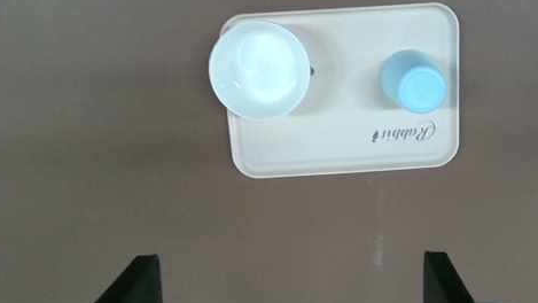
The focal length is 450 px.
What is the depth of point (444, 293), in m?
0.122
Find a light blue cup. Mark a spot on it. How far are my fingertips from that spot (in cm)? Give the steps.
Where the fingertips would meet: pixel (294, 261), depth ≈ 16.4 cm
Light blue cup: pixel (412, 79), depth ≈ 50.2 cm
Forward = object depth − fingertip depth = 50.2 − 16.4 = 33.8 cm
Right of the fingertips ≈ 11.2 cm
Down from the fingertips ≈ -7.8 cm
Distance = √(forward² + right² + down²) = √(33.8² + 11.2² + (-7.8)²) = 36.5 cm
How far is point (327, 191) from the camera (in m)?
0.618
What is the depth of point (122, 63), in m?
0.576
